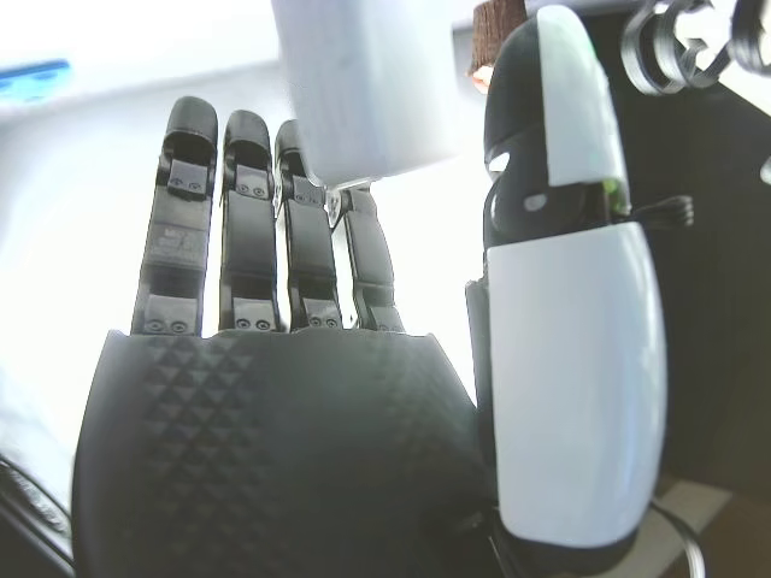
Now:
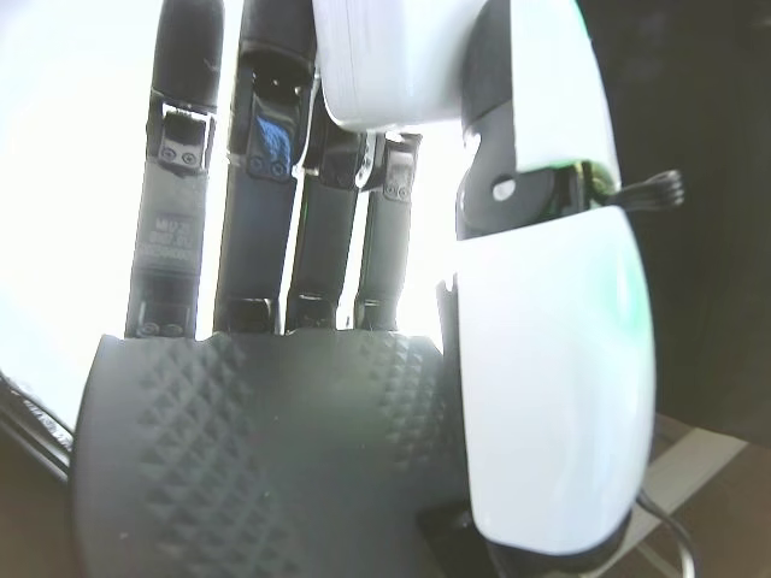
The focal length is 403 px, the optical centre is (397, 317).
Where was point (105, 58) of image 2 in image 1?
[110, 164]
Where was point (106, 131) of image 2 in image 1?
[107, 223]
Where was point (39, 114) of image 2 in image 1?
[49, 210]
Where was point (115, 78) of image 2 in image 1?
[118, 180]
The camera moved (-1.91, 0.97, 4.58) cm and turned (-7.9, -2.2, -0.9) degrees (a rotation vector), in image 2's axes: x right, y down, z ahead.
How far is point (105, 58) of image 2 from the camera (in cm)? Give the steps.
Same point in image 1: (110, 164)
Lens distortion: too large to triangulate
Depth by eye ~ 31.3 cm
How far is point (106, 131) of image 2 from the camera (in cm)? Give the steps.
Same point in image 1: (107, 223)
Lens distortion: too large to triangulate
Depth by eye ~ 33.0 cm
